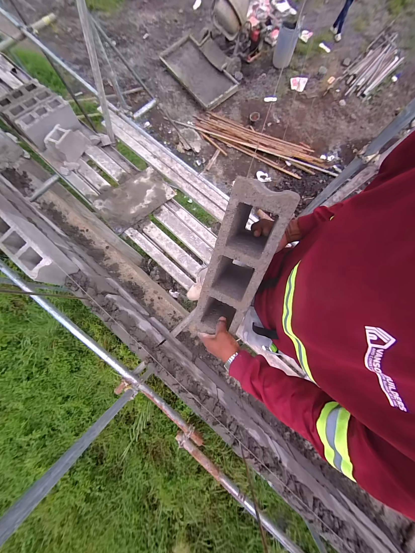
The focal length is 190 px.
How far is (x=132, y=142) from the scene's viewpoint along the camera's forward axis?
1799 mm

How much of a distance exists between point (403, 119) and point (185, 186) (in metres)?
1.353

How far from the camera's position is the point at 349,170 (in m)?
1.004

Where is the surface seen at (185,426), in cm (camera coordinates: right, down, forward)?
(-15.5, 104.5, 132.9)

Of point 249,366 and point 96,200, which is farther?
point 96,200

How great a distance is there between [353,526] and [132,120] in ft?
10.653

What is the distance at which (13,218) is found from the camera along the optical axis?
996 mm

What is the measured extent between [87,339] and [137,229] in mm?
926

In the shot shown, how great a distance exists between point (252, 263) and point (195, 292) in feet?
3.419

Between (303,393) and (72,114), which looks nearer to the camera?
(303,393)

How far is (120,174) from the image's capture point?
1.695 meters

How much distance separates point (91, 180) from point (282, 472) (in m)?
2.380

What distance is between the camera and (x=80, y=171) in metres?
1.703

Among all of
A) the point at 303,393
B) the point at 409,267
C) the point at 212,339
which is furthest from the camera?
the point at 212,339

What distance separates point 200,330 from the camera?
21.53 inches

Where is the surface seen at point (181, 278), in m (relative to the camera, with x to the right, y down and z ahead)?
(-0.202, 0.019, 1.493)

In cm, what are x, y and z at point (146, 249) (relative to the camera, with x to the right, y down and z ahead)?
(-49.2, -21.4, 153.8)

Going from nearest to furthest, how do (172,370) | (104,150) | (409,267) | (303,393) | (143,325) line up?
(409,267) → (303,393) → (172,370) → (143,325) → (104,150)

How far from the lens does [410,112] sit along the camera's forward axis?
0.690m

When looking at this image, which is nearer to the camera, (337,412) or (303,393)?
(337,412)

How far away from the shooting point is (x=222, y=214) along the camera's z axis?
1.589 m

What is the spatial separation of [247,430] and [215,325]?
84.3 cm

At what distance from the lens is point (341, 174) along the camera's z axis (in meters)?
1.031
